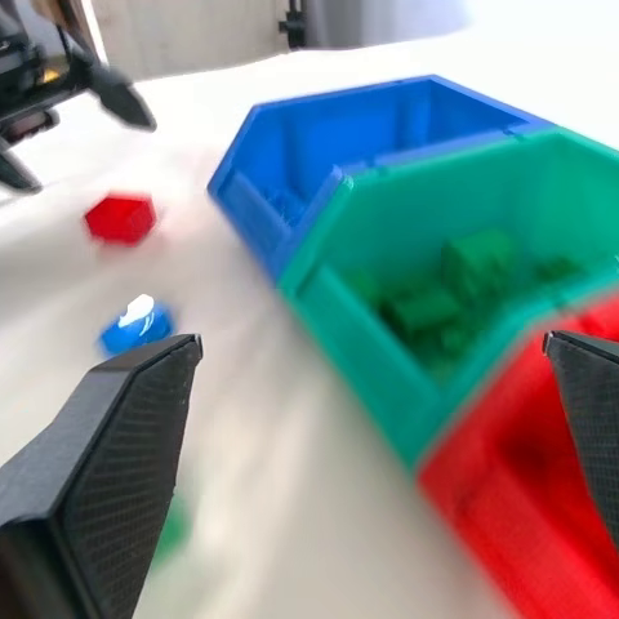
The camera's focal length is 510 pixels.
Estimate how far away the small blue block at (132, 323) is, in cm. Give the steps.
True size ≈ 3.5 cm
Edges: (100, 336), (169, 310)
Size in pixels = sqrt((169 - 100)^2 + (336 - 310)^2) = 74 px
Distance from the camera = focal length * true size / size in pixels = 510 * 3.5 / 74 = 24.1 cm
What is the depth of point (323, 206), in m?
0.232
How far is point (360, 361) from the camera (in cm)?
21.4
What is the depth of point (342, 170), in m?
0.229
